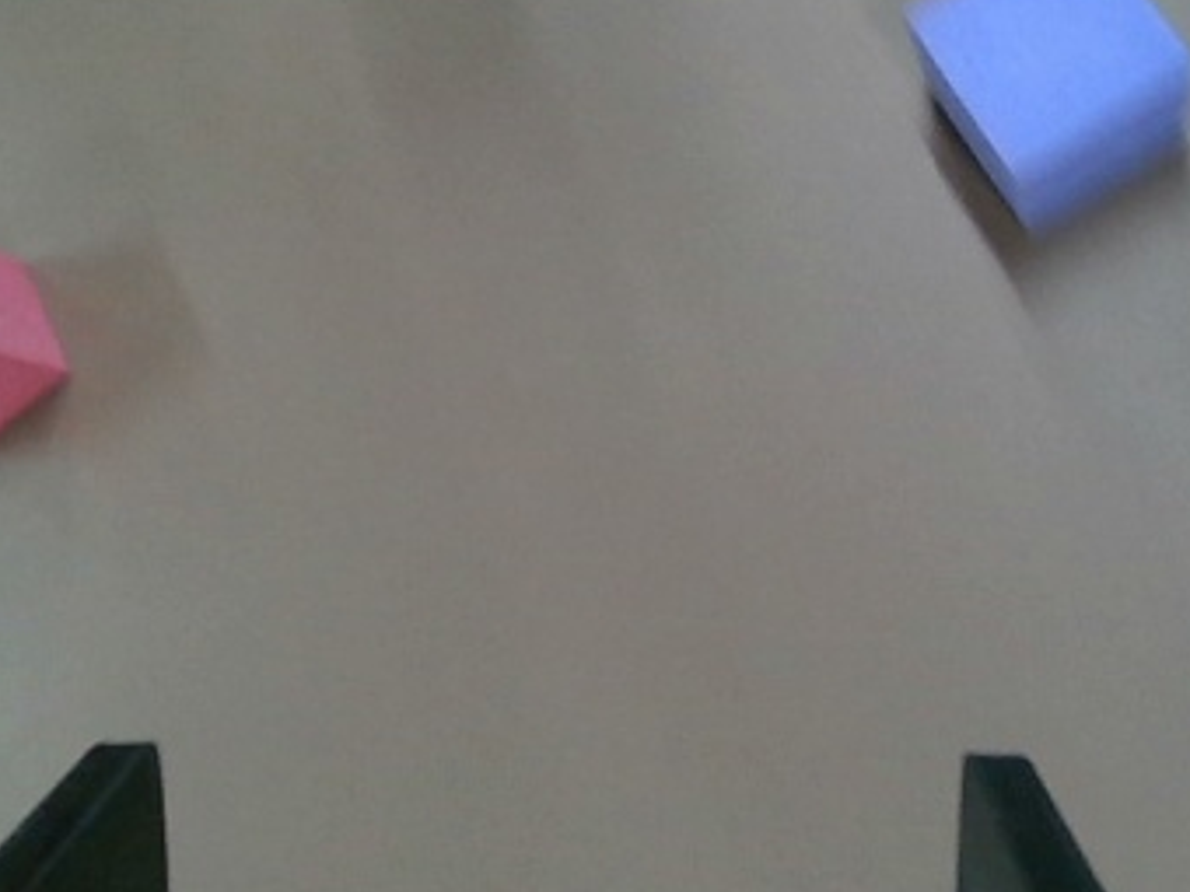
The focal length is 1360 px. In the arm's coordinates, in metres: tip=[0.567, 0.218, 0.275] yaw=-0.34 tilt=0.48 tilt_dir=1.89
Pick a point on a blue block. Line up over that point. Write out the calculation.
Blue block: pixel (1062, 75)
Going straight down, the gripper lands at: (902, 694)
Error right in the picture ≈ 0.065 m
Error up in the picture ≈ 0.175 m
Picture right, in the arm's axes = (cos(yaw), sin(yaw)) = (cos(-0.34), sin(-0.34)) = (0.943, -0.333)
Picture up, in the arm's axes = (-sin(yaw), cos(yaw)) = (0.333, 0.943)
Move = error right × picture right + error up × picture up = 0.065 × (0.943, -0.333) + 0.175 × (0.333, 0.943) = (0.120, 0.143) m
Target = tip + move = (0.567, 0.218) + (0.120, 0.143) = (0.687, 0.361) m
Length of the move = √(0.120² + 0.143²) = 0.187 m
Already lined up (within 0.02 m)? 0.187 ≥ 0.02, so no
